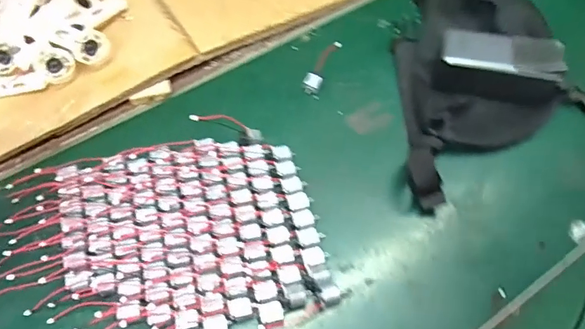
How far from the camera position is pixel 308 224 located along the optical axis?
417 mm

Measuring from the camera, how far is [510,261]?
41.0 cm

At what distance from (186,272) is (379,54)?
352mm

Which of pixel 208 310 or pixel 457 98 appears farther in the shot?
pixel 457 98

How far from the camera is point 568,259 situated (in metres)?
0.408

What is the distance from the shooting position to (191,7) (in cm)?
55.4

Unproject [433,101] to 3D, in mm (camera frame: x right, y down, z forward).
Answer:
(163, -73, 494)

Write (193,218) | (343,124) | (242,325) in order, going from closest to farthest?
(242,325) → (193,218) → (343,124)

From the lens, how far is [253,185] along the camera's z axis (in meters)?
0.440

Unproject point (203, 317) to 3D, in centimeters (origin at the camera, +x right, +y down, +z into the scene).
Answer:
(-7.8, 13.4, 37.4)

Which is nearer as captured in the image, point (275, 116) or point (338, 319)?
point (338, 319)

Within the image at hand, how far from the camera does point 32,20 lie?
1.689 feet

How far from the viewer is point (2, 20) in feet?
1.708

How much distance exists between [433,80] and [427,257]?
22.0 cm

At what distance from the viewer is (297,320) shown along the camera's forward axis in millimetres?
380

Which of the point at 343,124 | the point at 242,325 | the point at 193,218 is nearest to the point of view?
the point at 242,325

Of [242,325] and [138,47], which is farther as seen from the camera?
[138,47]

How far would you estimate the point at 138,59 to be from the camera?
507 mm

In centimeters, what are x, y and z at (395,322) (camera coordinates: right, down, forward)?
(9.4, 14.4, 38.8)

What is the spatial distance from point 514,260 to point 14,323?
47.0cm

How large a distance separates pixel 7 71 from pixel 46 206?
8.03 inches

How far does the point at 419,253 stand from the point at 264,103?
24.7cm

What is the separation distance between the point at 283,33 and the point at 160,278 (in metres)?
0.341
